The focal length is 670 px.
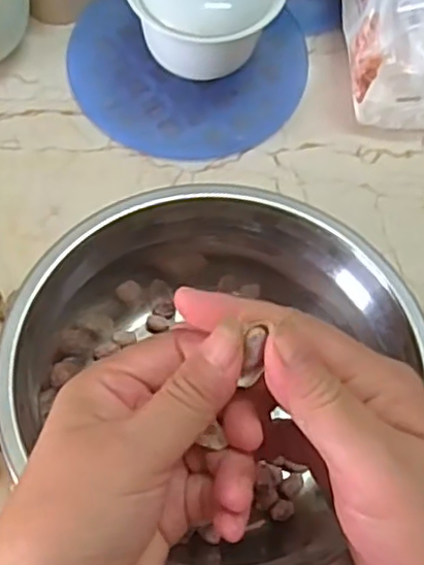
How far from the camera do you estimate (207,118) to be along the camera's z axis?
440 millimetres

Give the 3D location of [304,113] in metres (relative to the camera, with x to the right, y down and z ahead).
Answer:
(0.058, -0.105, 0.451)

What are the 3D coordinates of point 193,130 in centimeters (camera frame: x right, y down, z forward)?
(-1.3, -9.4, 43.7)

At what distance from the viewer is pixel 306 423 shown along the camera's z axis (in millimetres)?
218

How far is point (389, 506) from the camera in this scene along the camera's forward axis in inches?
8.18

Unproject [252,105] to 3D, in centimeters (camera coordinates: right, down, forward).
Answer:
(2.4, -11.0, 44.5)

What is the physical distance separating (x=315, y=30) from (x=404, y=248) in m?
0.171

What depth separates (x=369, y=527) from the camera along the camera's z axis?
210mm

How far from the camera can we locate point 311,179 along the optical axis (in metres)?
0.427

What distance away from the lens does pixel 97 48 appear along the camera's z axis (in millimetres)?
452

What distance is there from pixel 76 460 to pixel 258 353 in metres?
0.069

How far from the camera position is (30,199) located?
40.3 centimetres

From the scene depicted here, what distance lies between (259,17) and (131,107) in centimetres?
9.3

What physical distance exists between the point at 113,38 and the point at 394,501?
359 millimetres

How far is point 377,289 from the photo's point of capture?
330 mm

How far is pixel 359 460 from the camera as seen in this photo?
0.210m
